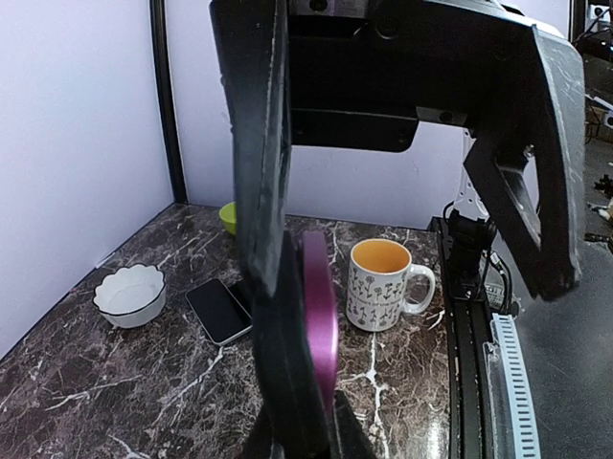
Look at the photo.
Depth to pixel (x=571, y=296), please. (Unit: cm) Number only.

49.1

Which one is less deep in the scene, pixel (x=46, y=436) or pixel (x=414, y=27)?

pixel (x=414, y=27)

depth of pixel (x=44, y=218)
(Unit: cm) Number only.

51.5

does the camera sit more than 60 centimeters from pixel (x=550, y=376)
(Y/N)

N

Checking: how far is pixel (x=487, y=192) from my camera right now? (Unit: cm) Number only.

10.7

Find the depth of pixel (x=388, y=418). (Unit: cm) Number only.

35.2

